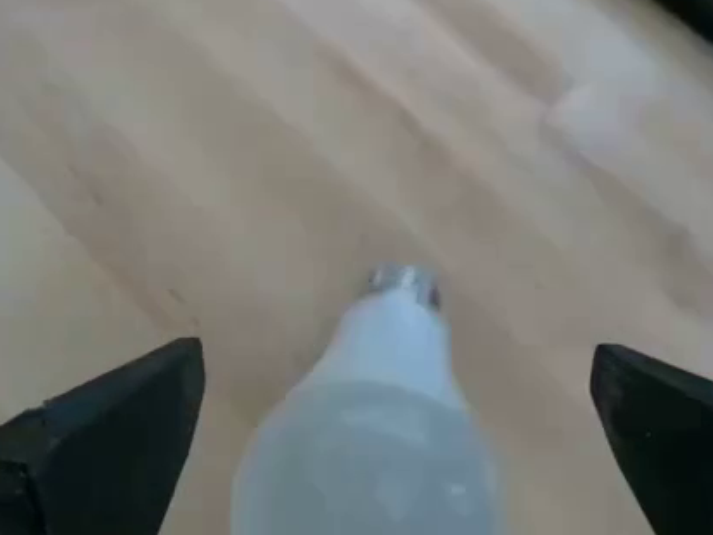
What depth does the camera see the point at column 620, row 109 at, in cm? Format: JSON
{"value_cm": 26.7}
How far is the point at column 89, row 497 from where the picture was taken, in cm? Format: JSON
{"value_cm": 6.8}
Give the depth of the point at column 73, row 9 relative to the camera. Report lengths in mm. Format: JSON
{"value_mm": 213}
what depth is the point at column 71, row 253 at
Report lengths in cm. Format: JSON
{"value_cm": 17.1}
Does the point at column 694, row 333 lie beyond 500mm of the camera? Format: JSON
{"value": false}
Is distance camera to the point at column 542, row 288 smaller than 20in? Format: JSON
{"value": true}
